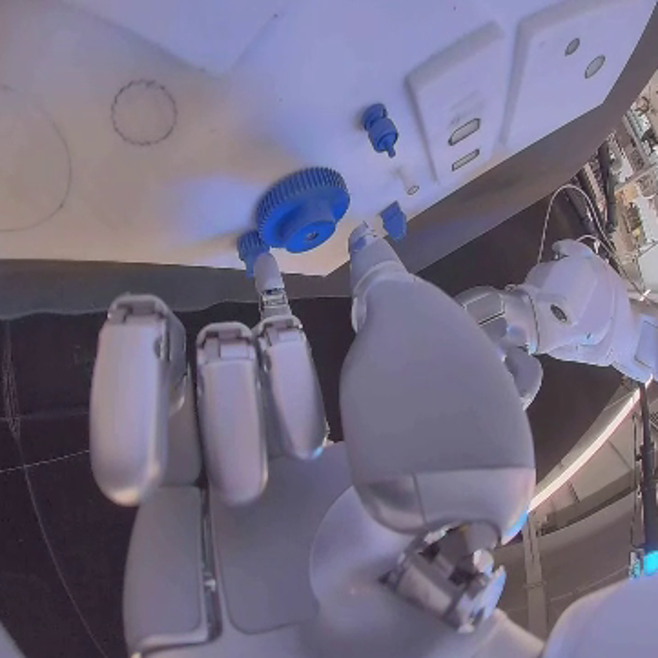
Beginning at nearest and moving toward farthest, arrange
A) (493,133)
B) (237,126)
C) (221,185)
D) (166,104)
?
1. (166,104)
2. (237,126)
3. (221,185)
4. (493,133)

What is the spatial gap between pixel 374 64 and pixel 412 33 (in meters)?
0.019

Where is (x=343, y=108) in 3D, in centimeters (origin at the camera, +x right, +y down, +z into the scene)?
(0.6, -7.9, 9.2)

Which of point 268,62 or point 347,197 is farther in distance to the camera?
point 347,197

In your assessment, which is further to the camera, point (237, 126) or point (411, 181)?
point (411, 181)

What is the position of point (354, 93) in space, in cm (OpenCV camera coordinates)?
(1.1, -8.1, 8.6)

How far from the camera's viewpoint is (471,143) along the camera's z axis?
0.437 ft

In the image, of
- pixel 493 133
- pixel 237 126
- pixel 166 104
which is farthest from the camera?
pixel 493 133

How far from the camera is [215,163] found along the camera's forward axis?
0.300 feet

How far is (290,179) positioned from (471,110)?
0.359 feet

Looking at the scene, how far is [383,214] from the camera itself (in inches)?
8.12

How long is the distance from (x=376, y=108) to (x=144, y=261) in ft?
0.494

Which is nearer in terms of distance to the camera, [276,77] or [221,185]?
[276,77]

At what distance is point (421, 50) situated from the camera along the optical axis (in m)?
0.071

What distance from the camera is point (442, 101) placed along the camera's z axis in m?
0.093

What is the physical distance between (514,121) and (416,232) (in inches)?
7.45

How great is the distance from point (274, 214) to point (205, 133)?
0.055m

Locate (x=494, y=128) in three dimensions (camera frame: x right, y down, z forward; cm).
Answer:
(12.1, -11.4, 12.8)

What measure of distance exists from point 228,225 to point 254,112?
0.070 metres

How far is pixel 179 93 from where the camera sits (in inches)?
2.24

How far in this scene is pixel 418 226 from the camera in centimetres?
28.7

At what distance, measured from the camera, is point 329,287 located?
1.248 ft

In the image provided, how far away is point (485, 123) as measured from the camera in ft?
0.381
